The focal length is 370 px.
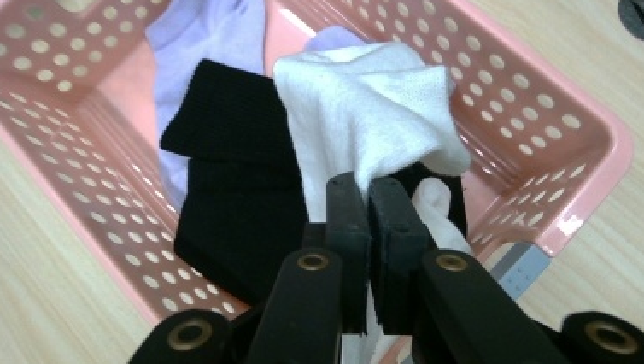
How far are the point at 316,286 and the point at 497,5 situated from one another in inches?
10.67

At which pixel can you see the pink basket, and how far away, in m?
(515, 105), 0.195 m

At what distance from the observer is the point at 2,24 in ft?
0.696

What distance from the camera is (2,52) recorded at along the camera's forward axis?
22.1 centimetres

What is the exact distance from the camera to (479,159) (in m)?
0.239

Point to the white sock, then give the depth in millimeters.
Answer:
[369,111], 121 millimeters

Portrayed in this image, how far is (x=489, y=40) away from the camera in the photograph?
0.175 metres

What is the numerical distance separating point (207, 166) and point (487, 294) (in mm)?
201

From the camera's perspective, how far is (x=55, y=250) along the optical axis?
267mm

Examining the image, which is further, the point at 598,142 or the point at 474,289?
the point at 598,142

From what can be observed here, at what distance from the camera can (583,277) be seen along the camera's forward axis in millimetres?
224

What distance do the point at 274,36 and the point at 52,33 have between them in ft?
0.458

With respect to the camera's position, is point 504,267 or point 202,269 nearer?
point 504,267

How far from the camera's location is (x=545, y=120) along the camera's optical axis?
18.6 cm

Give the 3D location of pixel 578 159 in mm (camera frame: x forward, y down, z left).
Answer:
(176, -11, -124)

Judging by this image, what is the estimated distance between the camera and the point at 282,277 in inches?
2.67

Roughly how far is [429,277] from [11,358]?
0.320m

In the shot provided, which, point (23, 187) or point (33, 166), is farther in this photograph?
point (23, 187)

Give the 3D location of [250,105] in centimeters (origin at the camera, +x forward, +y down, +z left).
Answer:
(25.2, -5.2, 4.8)
